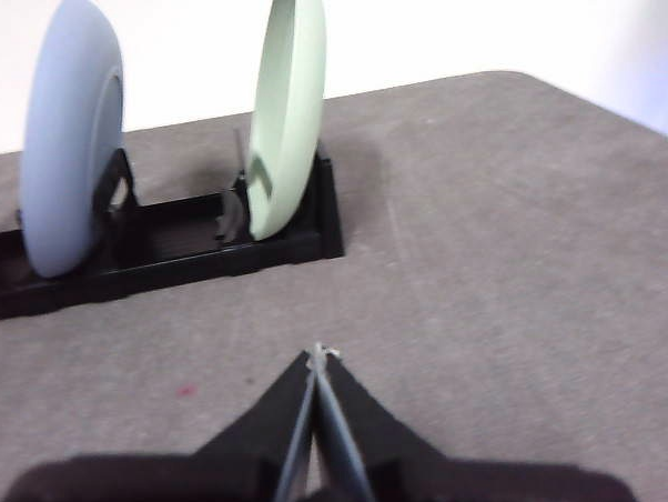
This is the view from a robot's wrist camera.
> In the wrist-mounted camera's frame, is an up or a down shift needed to point at the plate at (x=74, y=117)?
Up
> Is the plate at (x=74, y=117) left or right of the robot hand?
Left
> Forward gap along the gripper's pointing direction between gripper tips and the plate at (x=74, y=117), in mm?
185 mm
